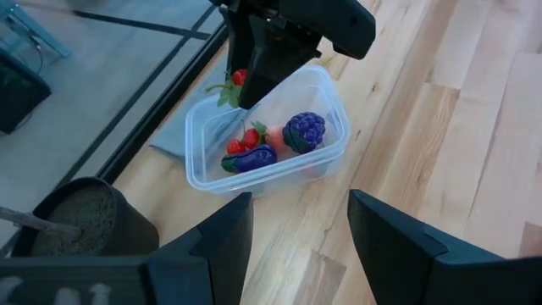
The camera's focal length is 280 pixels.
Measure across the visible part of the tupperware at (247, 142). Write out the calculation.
Real span ≈ 17.5 cm
Opposite edges: (185, 163), (344, 111)
Span in pixels = sqrt((344 - 185)^2 + (163 - 111)^2) = 167 px
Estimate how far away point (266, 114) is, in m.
0.411
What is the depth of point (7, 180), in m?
1.992
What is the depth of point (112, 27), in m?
2.757
